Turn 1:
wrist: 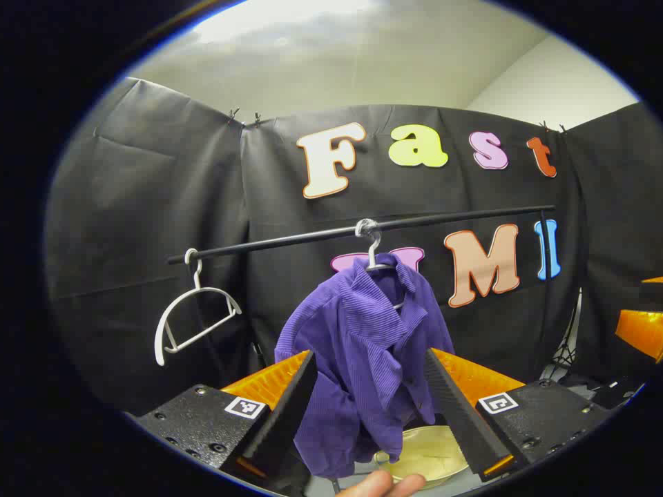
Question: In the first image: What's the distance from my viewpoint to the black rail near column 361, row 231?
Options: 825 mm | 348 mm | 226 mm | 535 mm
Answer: 348 mm

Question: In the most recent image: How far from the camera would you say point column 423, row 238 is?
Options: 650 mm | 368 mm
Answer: 650 mm

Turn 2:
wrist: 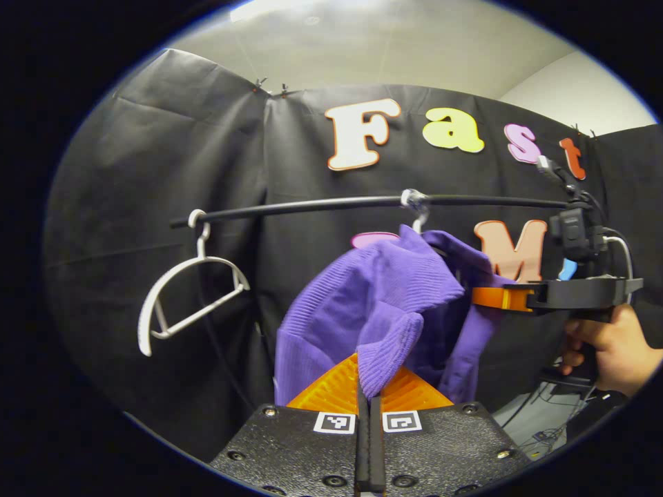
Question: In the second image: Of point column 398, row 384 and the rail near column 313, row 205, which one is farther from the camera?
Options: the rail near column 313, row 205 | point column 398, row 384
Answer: the rail near column 313, row 205

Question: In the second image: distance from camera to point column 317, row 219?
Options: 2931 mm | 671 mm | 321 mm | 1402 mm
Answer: 671 mm

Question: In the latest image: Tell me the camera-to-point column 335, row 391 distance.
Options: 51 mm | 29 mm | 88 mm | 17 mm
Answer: 88 mm

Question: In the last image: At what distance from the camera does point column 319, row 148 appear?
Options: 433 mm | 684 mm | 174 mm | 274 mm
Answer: 684 mm

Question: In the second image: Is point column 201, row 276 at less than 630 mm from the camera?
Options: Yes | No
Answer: Yes

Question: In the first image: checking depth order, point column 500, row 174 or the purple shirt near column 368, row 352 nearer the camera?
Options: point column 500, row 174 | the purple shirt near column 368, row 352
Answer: the purple shirt near column 368, row 352

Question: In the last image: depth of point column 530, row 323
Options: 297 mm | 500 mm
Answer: 500 mm

